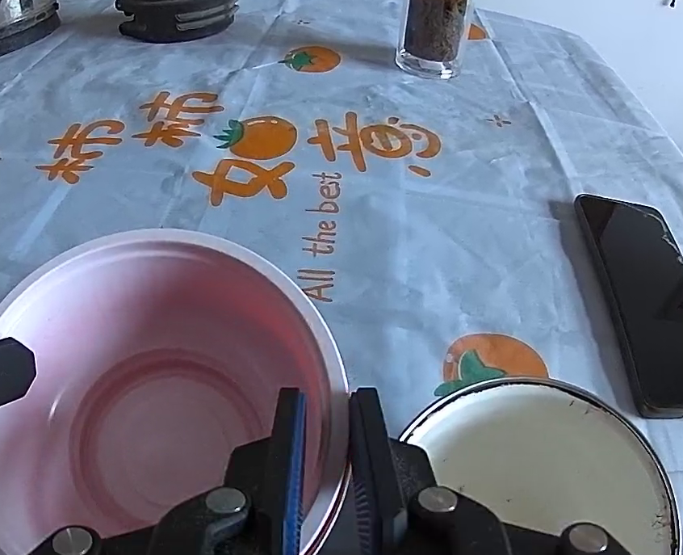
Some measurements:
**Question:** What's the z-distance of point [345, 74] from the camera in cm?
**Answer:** 41.2

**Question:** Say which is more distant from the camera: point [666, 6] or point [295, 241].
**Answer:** point [666, 6]

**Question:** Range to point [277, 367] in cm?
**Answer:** 15.2

